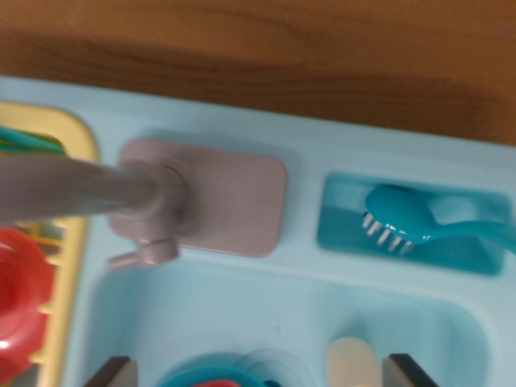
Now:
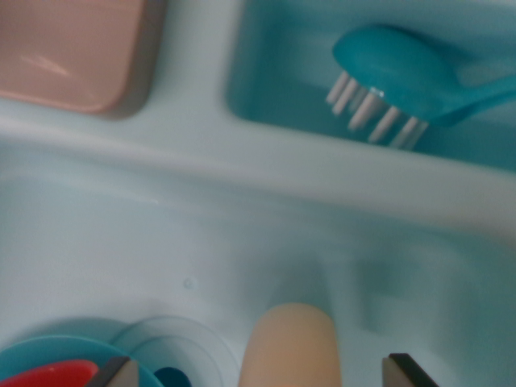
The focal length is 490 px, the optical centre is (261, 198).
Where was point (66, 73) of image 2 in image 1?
[246, 240]
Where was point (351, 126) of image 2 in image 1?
[378, 243]
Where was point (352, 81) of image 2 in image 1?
[376, 222]
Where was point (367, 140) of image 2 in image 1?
[387, 251]
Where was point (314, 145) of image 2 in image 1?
[363, 261]
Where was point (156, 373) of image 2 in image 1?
[263, 383]
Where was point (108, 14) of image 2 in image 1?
[265, 211]
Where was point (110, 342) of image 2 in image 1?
[232, 367]
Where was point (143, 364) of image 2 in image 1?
[254, 379]
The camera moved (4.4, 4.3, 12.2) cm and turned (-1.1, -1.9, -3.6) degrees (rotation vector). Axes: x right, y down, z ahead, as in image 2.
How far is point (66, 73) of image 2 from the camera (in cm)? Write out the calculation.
Same point in image 1: (246, 240)
Lens distortion: small
With the camera's turn undone = (246, 240) rotated by (1.1, 1.9, 3.6) degrees = (260, 230)
Disparity in x = 260 - 66 = 194 px
Pixels from centre = 260 - 261 = -1 px
Depth = (focal length · move right - pixels from centre · move ahead) / disparity = (490 · 4.4 - (-1) · 12.2) / 194 = (2156 - (-12.2)) / 194 = 2168.2 / 194 = 11.2 cm
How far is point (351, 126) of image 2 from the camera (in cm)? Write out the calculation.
Same point in image 1: (378, 243)
Lens distortion: small
With the camera's turn undone = (378, 243) rotated by (1.1, 1.9, 3.6) degrees = (392, 242)
Disparity in y = 242 - 126 = 116 px
Pixels from centre = 242 - 198 = 44 px
Depth = (focal length · move down - pixels from centre · move ahead) / disparity = (490 · 4.3 - 44 · 12.2) / 116 = (2107 - 536.8) / 116 = 1570.2 / 116 = 13.5 cm
